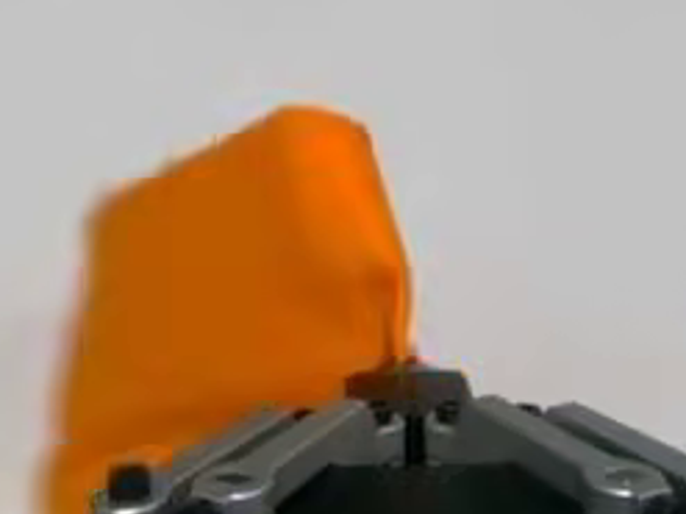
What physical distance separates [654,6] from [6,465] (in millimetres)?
453

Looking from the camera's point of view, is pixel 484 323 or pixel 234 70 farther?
pixel 234 70

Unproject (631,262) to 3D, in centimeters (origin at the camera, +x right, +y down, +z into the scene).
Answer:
(13.9, 0.2, 43.8)

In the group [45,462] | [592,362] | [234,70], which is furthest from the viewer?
[234,70]

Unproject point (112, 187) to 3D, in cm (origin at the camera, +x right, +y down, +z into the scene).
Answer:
(-10.9, -3.3, 43.3)

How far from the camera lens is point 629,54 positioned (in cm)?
53.2

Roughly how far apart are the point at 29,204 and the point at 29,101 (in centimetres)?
6.8

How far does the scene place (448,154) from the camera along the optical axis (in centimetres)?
46.9

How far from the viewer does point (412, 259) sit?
1.396 ft

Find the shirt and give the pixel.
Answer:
[234, 312]

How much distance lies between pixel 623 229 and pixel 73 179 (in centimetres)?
26.8

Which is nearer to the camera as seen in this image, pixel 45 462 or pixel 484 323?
pixel 45 462

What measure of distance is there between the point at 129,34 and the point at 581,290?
277 mm

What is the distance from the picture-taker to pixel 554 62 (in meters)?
0.521

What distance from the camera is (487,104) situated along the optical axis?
0.494m

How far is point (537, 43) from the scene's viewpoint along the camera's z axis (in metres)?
0.530

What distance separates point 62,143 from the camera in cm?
44.7

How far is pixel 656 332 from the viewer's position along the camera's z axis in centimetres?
41.5
